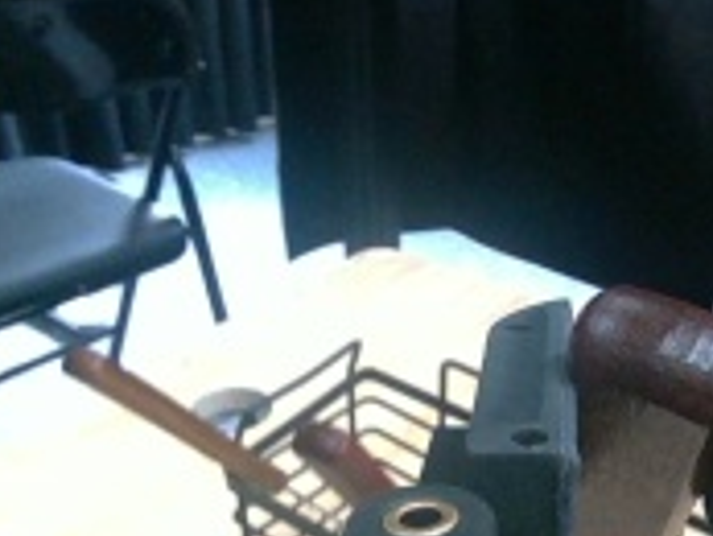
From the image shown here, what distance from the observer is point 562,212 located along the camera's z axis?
1.72 meters

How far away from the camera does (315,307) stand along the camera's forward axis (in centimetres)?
71.7

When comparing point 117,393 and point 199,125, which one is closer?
point 117,393

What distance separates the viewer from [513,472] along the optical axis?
7.4 centimetres

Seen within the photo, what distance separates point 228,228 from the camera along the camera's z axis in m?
2.38

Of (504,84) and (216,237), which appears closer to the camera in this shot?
(504,84)

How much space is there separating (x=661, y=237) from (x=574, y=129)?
25.7 cm

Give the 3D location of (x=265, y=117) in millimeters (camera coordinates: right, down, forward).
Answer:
(-269, -477, 3065)

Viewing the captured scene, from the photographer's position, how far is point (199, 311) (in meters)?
1.99

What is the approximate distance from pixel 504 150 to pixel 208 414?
1.28m

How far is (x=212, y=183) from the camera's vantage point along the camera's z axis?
103.92 inches

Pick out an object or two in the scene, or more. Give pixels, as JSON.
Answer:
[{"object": "basket", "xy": [348, 492]}]

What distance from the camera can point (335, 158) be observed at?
1.66 meters

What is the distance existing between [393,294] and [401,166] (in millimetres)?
1081

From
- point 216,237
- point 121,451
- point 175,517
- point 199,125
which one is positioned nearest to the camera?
point 175,517

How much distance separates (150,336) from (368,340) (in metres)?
1.31

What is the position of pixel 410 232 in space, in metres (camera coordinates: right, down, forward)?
(0.115, -0.070, 1.858)

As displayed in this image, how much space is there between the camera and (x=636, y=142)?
1556mm
